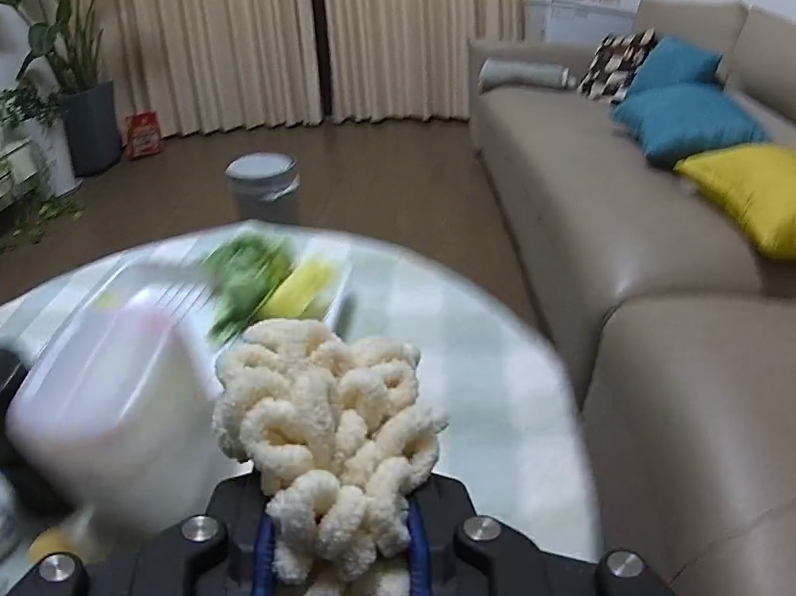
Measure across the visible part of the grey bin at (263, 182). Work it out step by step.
Actual span ≈ 20.4 cm
Edge pixels: (230, 188), (298, 189)
Apparent span = sqrt((298 - 230)^2 + (189 - 188)^2) = 68 px
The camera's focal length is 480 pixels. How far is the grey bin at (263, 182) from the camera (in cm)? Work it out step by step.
Depth = focal length * actual span / apparent span = 480 * 20.4 / 68 = 144.0 cm
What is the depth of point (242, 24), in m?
2.494
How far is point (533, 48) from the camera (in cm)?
173.6
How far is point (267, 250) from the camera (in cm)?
45.2
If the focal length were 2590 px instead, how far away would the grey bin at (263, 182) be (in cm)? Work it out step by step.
Depth = focal length * actual span / apparent span = 2590 * 20.4 / 68 = 777.0 cm
